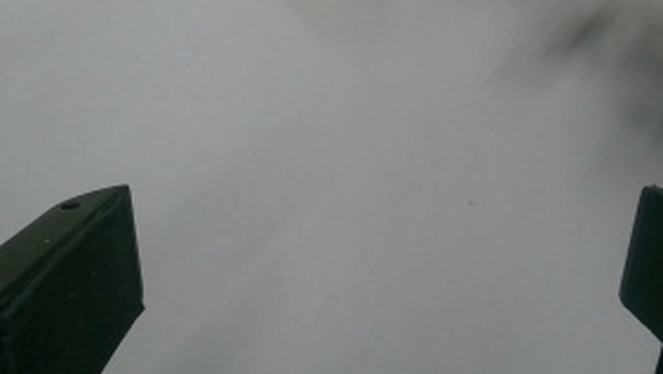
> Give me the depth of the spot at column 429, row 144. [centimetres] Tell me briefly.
Somewhere near 24.5 centimeters.
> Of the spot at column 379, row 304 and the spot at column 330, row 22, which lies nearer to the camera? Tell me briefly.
The spot at column 379, row 304, I think.
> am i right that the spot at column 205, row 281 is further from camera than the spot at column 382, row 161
no
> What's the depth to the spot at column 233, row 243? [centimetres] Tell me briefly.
Around 18.7 centimeters.
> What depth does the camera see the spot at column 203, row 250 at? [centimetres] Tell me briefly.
The spot at column 203, row 250 sits about 18.2 centimeters away.
